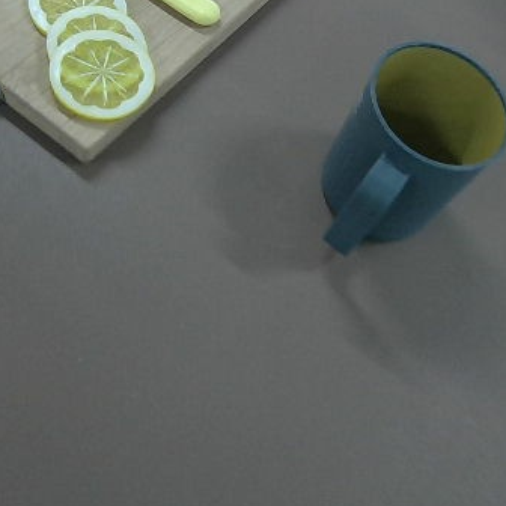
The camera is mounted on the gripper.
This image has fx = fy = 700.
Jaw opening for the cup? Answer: 7.2 centimetres
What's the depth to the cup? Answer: 43.2 centimetres
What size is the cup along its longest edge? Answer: 12.1 centimetres
